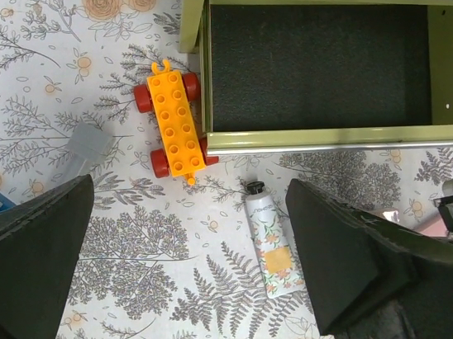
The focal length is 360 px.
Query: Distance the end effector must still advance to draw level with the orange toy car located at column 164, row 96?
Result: approximately 0.160 metres
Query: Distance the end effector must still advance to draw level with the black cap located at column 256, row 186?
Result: approximately 0.103 metres
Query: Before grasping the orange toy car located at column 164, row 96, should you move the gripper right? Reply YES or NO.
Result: NO
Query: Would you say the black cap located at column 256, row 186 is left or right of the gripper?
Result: right
